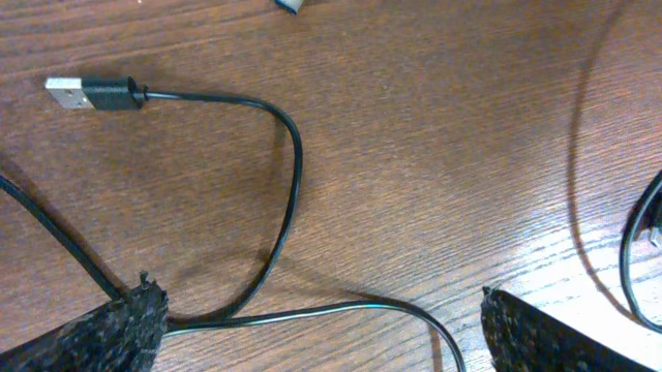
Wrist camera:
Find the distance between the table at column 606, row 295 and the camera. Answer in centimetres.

16.8

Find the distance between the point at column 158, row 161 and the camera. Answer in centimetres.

13.9

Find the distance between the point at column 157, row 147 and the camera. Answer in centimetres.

13.9

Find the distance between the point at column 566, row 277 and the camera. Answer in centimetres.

16.5

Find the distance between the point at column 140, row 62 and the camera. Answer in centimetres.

13.8

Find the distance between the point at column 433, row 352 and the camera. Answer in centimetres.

15.4

